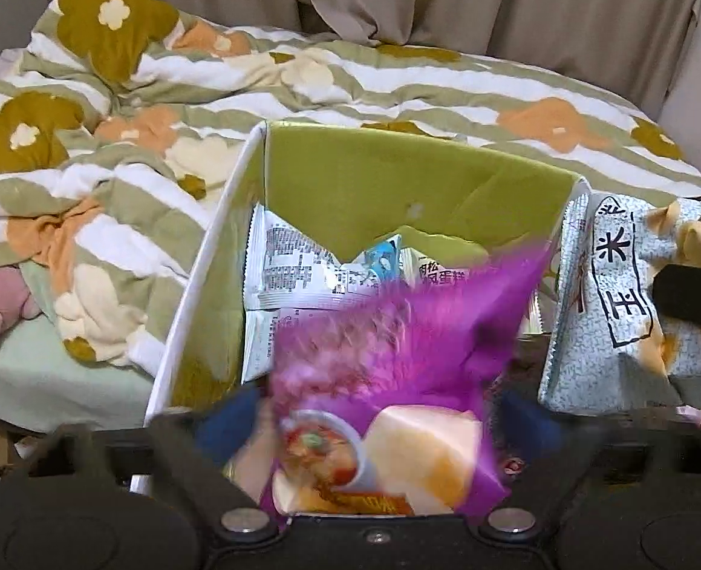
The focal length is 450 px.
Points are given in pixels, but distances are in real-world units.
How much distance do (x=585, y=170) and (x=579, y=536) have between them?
95.0 cm

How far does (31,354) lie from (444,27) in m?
1.27

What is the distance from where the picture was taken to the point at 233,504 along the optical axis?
0.215 feet

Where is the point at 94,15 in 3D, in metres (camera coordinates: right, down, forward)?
(-0.579, -0.593, 0.749)

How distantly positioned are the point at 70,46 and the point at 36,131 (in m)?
0.27

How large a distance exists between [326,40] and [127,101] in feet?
1.73

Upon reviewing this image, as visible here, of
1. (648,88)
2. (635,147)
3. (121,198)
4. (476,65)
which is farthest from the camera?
(648,88)

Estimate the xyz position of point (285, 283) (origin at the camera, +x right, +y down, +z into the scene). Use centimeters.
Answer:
(-4.0, -0.1, 27.1)

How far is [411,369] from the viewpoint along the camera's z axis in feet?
0.35

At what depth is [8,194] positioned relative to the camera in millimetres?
530

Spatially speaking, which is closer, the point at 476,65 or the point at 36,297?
the point at 36,297

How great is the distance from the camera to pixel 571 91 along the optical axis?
1.02 m

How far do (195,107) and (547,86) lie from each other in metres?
0.86

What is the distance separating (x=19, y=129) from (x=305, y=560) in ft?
3.15

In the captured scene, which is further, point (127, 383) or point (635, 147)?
point (635, 147)

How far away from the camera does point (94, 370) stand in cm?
53.3

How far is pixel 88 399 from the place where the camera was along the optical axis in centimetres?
53.8

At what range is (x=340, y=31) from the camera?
1.04m

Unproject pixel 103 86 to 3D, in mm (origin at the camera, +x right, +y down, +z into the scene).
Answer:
(-559, -441, 830)

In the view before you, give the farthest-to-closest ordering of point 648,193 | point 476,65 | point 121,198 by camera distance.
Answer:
point 476,65 > point 648,193 > point 121,198

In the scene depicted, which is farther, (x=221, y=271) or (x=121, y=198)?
(x=121, y=198)

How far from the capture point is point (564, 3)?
3.486 ft

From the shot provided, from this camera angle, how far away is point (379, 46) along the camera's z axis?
1.13 meters
